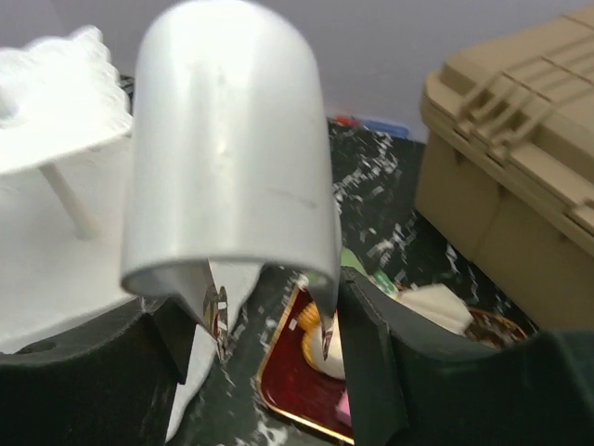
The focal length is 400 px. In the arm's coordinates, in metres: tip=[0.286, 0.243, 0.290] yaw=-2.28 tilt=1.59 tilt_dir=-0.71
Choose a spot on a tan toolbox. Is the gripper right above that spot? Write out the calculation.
Tan toolbox: pixel (548, 194)
Where the gripper would land: (266, 274)
Gap right in the picture: about 0.203 m
Gap up in the picture: about 0.131 m
Picture right, in the arm's axes = (cos(yaw), sin(yaw)) = (cos(-2.28), sin(-2.28)) = (-0.651, -0.759)
Picture up, in the arm's axes = (-sin(yaw), cos(yaw)) = (0.759, -0.651)
Move = gap right * picture right + gap up * picture up = 0.203 * (-0.651, -0.759) + 0.131 * (0.759, -0.651) = (-0.033, -0.239) m
Goal = tip + move = (0.286, 0.243) + (-0.033, -0.239) = (0.253, 0.004) m
Distance to move = sqrt((-0.033)^2 + (-0.239)^2) = 0.241 m
Lined up (within 0.02 m)? 0.241 >= 0.02, so no
